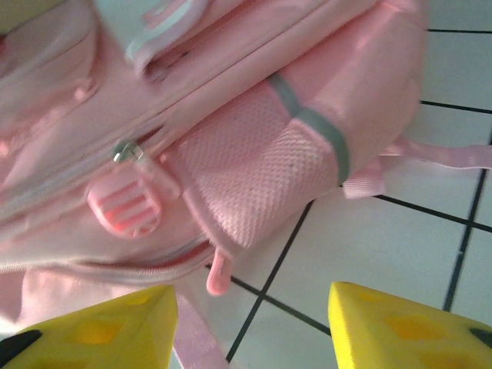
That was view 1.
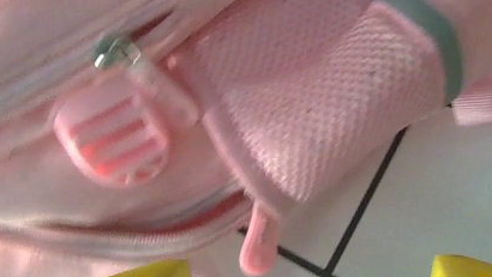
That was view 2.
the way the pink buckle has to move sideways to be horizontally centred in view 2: right.
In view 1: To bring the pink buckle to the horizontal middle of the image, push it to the right.
